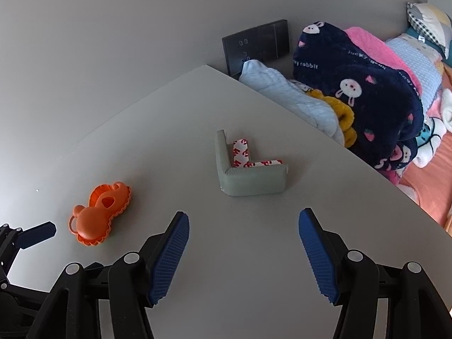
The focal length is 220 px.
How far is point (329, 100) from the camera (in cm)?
35.5
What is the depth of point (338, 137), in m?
0.293
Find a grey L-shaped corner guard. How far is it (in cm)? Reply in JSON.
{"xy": [248, 171], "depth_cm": 17.5}
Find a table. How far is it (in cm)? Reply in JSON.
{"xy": [244, 328], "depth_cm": 12.5}
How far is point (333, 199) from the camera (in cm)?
18.3
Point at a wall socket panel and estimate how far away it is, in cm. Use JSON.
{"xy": [256, 43], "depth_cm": 39.7}
